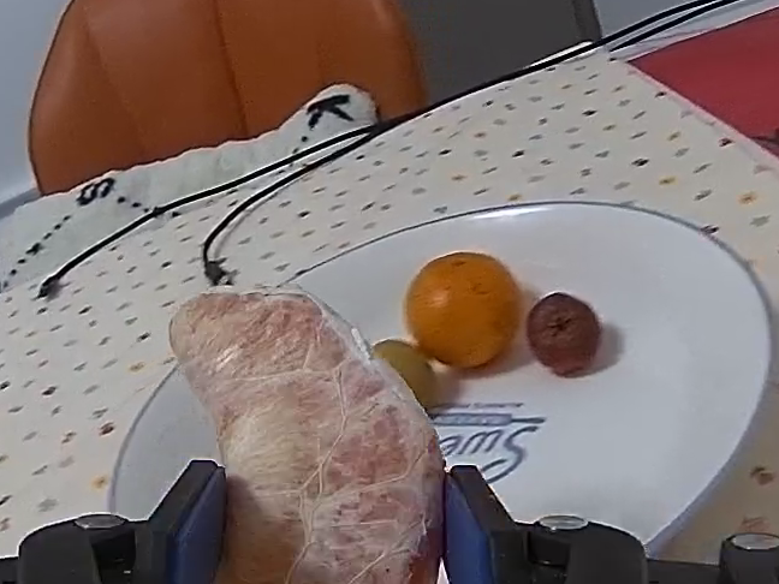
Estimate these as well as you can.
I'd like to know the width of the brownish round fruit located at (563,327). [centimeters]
2.6 centimeters.
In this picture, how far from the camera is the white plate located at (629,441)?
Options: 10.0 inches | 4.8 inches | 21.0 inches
10.0 inches
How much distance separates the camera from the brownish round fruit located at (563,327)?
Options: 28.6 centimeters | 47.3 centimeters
28.6 centimeters
